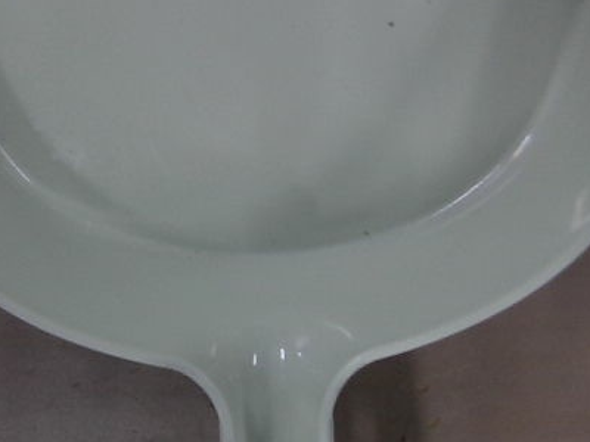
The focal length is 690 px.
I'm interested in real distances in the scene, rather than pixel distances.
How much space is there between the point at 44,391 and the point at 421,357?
0.134 m

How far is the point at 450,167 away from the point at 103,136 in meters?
0.112

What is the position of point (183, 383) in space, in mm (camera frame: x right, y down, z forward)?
(-40, 58, 240)

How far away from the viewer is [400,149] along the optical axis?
22.5 cm

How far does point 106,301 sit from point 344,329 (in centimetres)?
6.5

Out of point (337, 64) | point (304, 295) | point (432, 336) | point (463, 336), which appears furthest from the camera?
point (463, 336)

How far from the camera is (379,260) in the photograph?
0.695 feet

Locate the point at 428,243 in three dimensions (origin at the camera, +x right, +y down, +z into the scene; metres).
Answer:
(0.040, 0.007, 0.211)

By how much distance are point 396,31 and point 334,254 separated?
0.072 metres

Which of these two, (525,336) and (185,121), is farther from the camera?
(525,336)

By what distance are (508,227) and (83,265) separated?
0.401ft

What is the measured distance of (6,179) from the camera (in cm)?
21.2

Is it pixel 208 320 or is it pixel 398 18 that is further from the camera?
pixel 398 18

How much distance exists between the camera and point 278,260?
0.223m

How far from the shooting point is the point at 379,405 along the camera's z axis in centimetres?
24.4

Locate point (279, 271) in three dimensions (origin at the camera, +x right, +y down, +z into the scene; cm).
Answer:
(-0.5, 1.6, 21.5)

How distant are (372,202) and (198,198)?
0.057 metres

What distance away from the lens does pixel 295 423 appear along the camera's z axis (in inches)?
6.78

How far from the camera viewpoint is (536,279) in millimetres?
169

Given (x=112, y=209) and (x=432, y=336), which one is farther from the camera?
(x=112, y=209)

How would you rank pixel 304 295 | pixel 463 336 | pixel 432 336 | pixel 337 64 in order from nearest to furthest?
pixel 432 336 < pixel 304 295 < pixel 337 64 < pixel 463 336

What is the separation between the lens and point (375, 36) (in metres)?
0.219

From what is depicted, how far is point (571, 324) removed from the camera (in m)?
0.241
